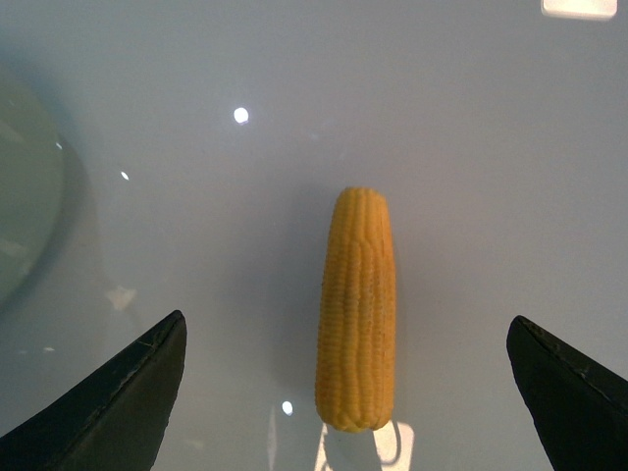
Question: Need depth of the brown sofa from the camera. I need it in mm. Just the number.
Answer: Not in this picture

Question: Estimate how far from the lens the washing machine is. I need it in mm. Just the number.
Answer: Washing machine not visible

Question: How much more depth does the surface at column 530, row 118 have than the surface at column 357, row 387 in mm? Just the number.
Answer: 108

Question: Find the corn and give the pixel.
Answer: column 358, row 309

